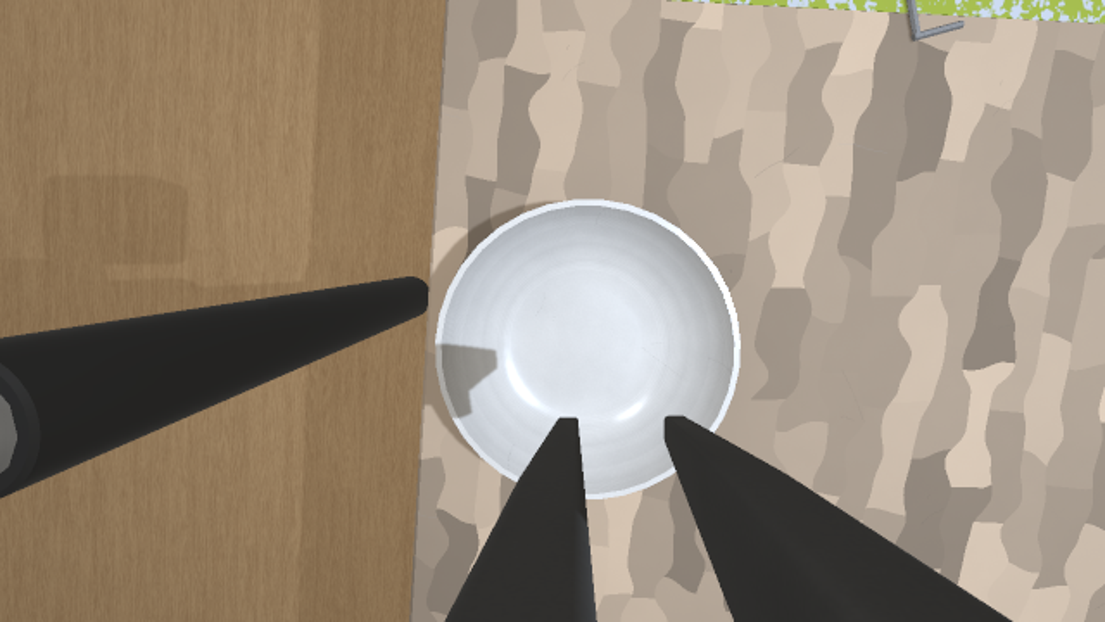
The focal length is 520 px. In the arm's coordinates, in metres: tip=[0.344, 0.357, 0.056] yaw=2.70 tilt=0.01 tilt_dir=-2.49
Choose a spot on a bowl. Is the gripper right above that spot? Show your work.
Bowl: pixel (586, 341)
Spot straight below the gripper: (593, 343)
Gap right in the image ≈ -0.004 m
Gap up in the image ≈ 0.001 m
Image right, in the arm's axes = (cos(yaw), sin(yaw)) = (cos(2.70), sin(2.70)) = (-0.904, 0.427)
Image up, in the arm's axes = (-sin(yaw), cos(yaw)) = (-0.427, -0.904)
Move = gap right · image right + gap up · image up = -0.004 · (-0.904, 0.427) + 0.001 · (-0.427, -0.904) = (0.003, -0.003) m
New position = tip + move = (0.344, 0.357) + (0.003, -0.003) = (0.347, 0.354) m
Distance to move = √(0.003² + (-0.003)²) = 0.004 m
Lined up (within 0.02 m)? 0.004 < 0.02, so yes
